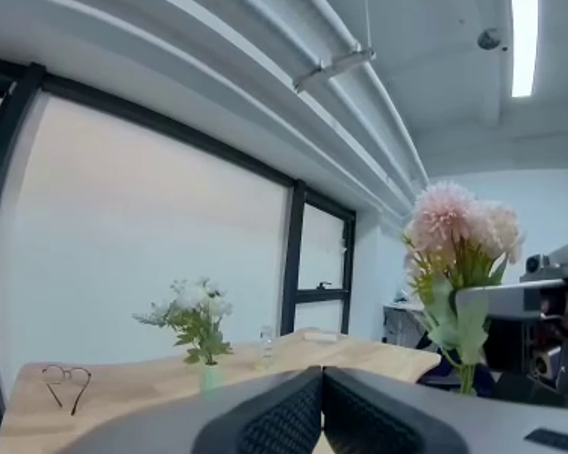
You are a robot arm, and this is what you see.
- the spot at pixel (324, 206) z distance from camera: 7 ft
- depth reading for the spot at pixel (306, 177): 6 ft
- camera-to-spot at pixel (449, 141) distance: 9 ft
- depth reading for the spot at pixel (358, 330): 7 ft
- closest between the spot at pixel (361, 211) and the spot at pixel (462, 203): the spot at pixel (462, 203)
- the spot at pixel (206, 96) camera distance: 3 ft
